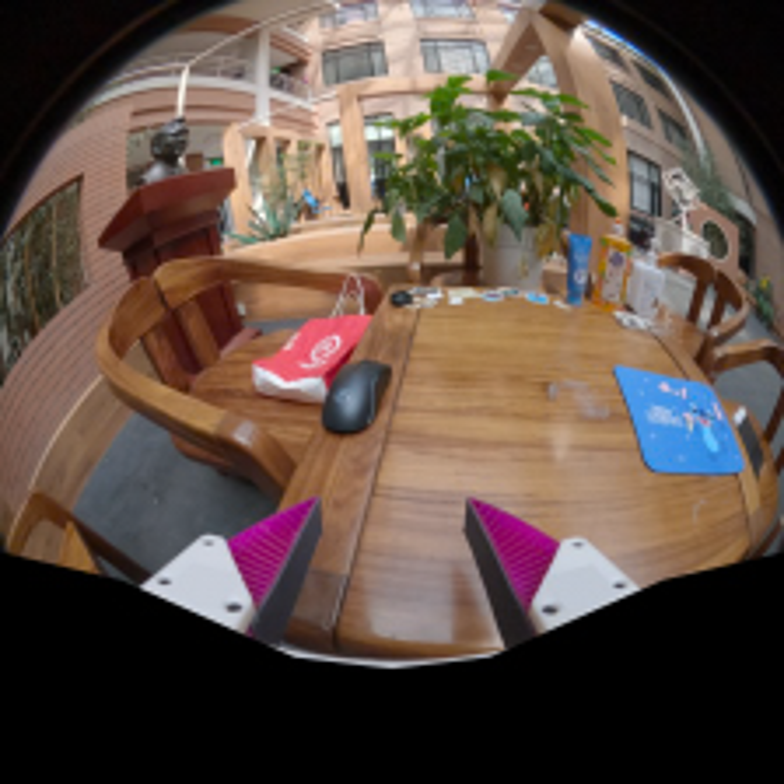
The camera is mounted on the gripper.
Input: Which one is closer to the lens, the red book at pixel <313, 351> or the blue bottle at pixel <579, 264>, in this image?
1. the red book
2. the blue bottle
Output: 2
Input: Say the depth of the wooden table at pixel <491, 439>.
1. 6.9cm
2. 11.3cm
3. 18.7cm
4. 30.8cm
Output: 4
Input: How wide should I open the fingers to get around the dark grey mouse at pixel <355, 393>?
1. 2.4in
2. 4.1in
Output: 1
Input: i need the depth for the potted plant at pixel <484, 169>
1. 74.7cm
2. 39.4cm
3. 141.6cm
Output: 1
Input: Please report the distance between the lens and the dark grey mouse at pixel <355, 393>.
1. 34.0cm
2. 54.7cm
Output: 1
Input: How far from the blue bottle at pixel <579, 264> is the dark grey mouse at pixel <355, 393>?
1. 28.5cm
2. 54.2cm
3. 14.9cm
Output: 2
